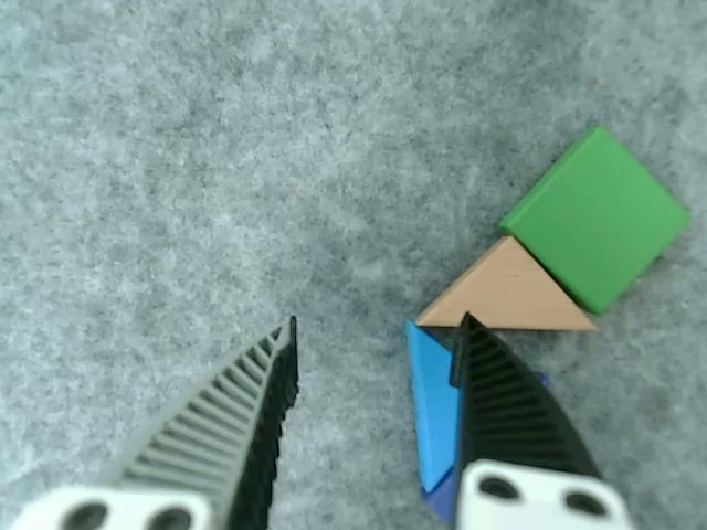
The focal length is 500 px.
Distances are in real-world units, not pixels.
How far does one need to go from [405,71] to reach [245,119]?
45 millimetres

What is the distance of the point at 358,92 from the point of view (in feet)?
0.441

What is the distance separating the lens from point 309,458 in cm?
14.3

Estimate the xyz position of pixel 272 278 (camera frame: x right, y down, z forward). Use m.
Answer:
(-0.022, 0.003, 0.138)

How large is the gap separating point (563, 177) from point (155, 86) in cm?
11.0

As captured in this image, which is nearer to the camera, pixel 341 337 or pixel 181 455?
pixel 181 455

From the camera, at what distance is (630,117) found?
5.30 inches

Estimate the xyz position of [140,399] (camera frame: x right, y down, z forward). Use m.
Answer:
(-0.060, 0.037, 0.142)

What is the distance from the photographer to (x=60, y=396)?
0.464 ft

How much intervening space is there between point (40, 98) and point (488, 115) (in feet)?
0.397

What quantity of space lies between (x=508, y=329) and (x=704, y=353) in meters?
0.054

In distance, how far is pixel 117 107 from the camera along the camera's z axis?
0.135 meters

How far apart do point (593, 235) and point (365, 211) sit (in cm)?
5.9

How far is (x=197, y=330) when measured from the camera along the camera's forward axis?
14.0 cm

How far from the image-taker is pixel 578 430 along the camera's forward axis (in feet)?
0.469

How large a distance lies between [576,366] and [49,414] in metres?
0.150

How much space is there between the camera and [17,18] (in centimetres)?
13.3

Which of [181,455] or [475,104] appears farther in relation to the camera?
[475,104]

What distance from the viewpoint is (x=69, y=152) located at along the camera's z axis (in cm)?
13.6

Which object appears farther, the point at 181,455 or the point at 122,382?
the point at 122,382

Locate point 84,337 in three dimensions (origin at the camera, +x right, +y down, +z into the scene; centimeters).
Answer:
(-7.5, 1.9, 14.0)
